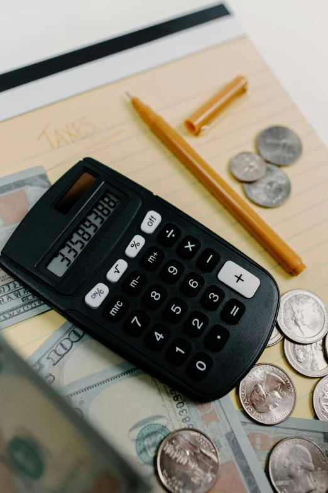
> How far does the orange ballpoint pen at <220, 189> lie from the point of view of this shot? Give it in inches. A rough figure will do.
~12 in.
> How far is the calculator lcd display at <83, 234> from where the picture was taken? Give it in inches. A rough figure will do.
~11 in.
> Which one is closer up, the pen cap at <216, 104> or point <32, 393>?
Point <32, 393>.
> Report the depth value at point <294, 194>. Give it in inches. A rough figure will do.
~12 in.
> Can you measure the pen cap at <216, 104> to the orange ballpoint pen at <220, 189>? Give it in inches. A rough figure will do.
~2 in.
> Work out how far point <96, 386> is from the camera's viewpoint. Give it in inches. A rough figure will do.
~11 in.
> i need the depth for point <275, 133>
Give it in inches. A rough figure will do.
~13 in.
> how far away is point <275, 133> from the calculator lcd display at <83, 234>
Give it in inches. A rough figure will do.
~5 in.
